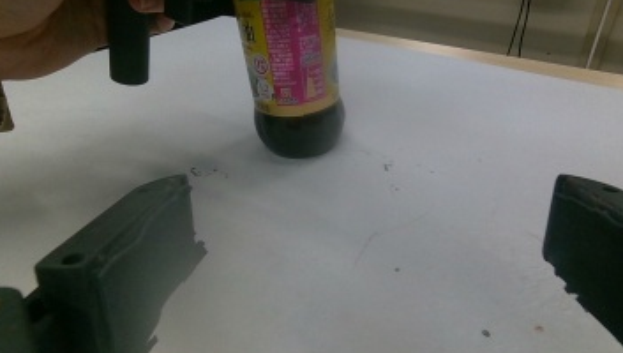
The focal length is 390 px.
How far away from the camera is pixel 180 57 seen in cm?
48.7

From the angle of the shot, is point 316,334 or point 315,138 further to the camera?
point 315,138

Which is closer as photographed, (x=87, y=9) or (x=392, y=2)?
(x=87, y=9)

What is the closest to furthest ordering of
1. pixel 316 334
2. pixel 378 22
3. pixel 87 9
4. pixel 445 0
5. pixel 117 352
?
1. pixel 117 352
2. pixel 316 334
3. pixel 87 9
4. pixel 445 0
5. pixel 378 22

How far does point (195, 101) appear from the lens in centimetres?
36.9

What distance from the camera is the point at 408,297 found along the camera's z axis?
0.17 meters

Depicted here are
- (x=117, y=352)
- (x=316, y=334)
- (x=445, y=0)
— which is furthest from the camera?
(x=445, y=0)

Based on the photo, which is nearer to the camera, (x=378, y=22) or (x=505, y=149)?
(x=505, y=149)

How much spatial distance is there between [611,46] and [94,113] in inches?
59.67

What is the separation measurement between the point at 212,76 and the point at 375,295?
12.80 inches

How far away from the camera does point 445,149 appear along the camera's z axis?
267 mm

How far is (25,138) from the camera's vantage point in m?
0.33

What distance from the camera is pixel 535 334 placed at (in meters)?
0.15

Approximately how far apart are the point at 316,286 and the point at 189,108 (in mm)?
239

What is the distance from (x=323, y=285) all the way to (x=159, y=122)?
228mm

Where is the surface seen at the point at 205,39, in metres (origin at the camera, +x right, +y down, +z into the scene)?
(-0.150, -0.195, 0.546)

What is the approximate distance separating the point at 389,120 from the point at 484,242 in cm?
14.2

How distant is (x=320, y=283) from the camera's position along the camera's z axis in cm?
18.1

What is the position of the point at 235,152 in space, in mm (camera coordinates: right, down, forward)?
(-55, -18, 285)

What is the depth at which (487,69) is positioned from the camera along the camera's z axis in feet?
1.26

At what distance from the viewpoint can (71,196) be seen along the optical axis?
256mm

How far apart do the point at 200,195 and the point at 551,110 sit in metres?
0.28

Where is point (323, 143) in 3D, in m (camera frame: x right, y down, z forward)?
(0.009, -0.023, 0.265)
